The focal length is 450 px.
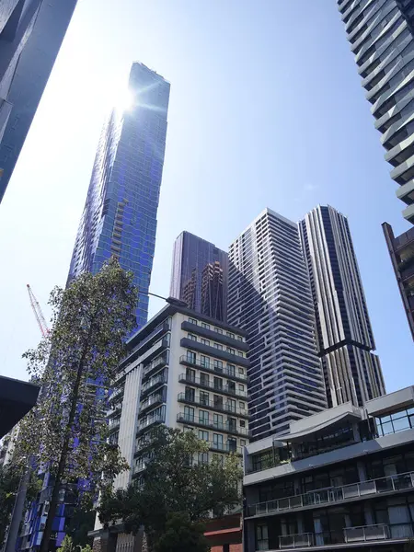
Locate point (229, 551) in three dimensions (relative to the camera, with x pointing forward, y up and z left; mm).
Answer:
(40938, -24860, -2034)

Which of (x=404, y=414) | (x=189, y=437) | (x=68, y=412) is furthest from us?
(x=189, y=437)

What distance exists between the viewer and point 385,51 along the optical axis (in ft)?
224

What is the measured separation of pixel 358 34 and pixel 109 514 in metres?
76.9

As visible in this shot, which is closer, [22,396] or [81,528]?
[22,396]

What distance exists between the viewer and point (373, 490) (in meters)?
30.7

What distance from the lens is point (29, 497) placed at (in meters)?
43.2

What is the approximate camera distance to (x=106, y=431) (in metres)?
23.2

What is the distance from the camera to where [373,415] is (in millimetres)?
34188

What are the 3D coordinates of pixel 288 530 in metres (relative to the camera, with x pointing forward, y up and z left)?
(36.22, -20.31, -6.50)

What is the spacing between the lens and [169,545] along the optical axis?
27.0 meters

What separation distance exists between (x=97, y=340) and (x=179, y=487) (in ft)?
64.8

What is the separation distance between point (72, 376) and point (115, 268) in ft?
21.1

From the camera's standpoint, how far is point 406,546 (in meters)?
25.6

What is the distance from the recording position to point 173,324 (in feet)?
207

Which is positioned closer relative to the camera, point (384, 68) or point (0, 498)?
point (0, 498)

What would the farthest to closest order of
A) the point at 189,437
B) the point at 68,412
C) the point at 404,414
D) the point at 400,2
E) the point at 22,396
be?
the point at 400,2
the point at 189,437
the point at 404,414
the point at 68,412
the point at 22,396

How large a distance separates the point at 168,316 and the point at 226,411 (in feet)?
50.7

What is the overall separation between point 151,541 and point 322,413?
17921 mm

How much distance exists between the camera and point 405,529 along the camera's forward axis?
1113 inches

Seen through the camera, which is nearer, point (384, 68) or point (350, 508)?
point (350, 508)

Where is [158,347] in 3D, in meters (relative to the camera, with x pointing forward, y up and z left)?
(62.50, -9.82, 6.65)

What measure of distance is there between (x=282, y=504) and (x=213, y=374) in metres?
26.5
